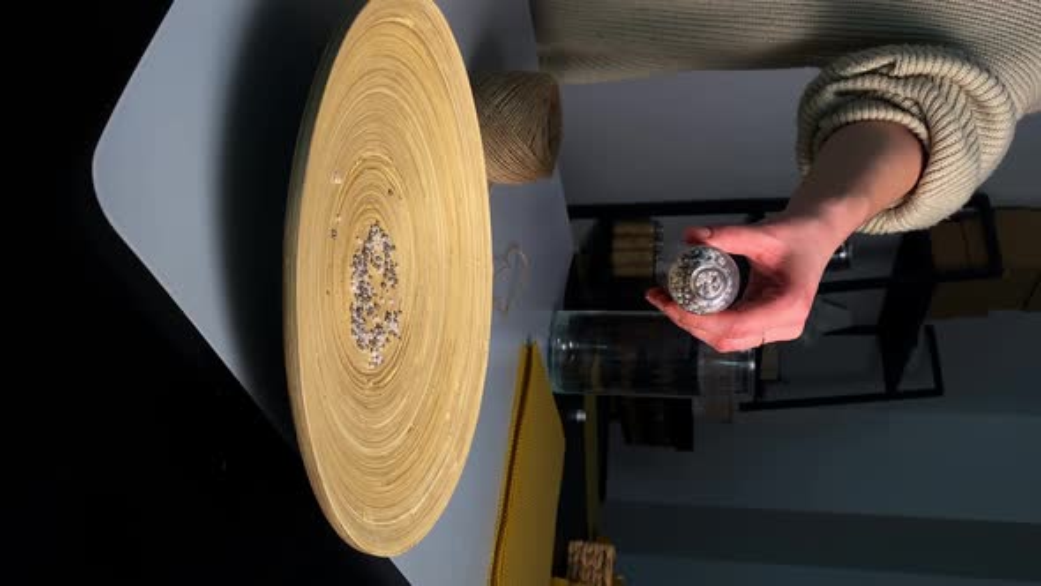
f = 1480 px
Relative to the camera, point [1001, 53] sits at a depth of 97 centimetres.
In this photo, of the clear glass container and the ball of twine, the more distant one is the clear glass container.
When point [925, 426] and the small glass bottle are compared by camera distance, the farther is point [925, 426].
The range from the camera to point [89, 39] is 74 centimetres.
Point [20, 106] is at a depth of 76 centimetres.
